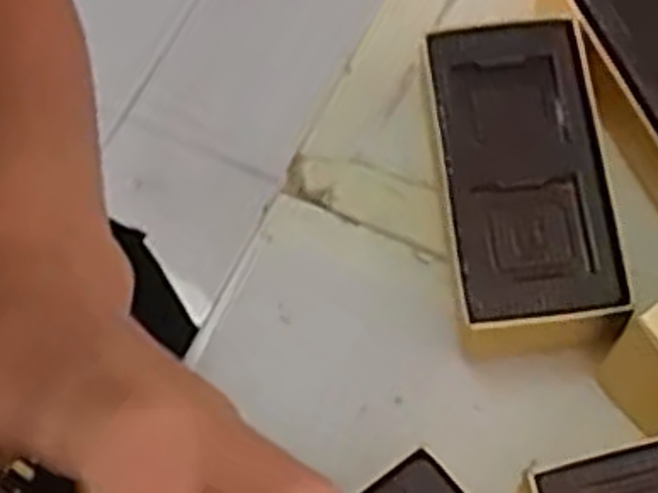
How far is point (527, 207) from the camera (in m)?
0.339
